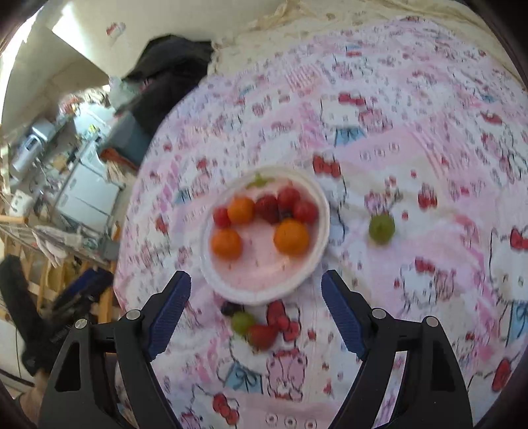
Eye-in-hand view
In terms of real-world dimensions, which object is larger, the green fruit at (382,227) or the orange at (292,237)? orange
Using the plate at (263,276) as the anchor, say whether the green fruit at (382,227) is right or left of it in the image. right
which direction does the green fruit at (382,227) need to be dragged to reach the orange at (292,237), right or left? left
I need the image direction: is the strawberry at (261,337) up or down from the green fruit at (382,227) in this shot? down
To get the green fruit at (382,227) over to the strawberry at (261,337), would it have to go right or left in the image? left
Image-space vertical direction needed to move the orange at (292,237) onto the strawberry at (261,337): up or down? down
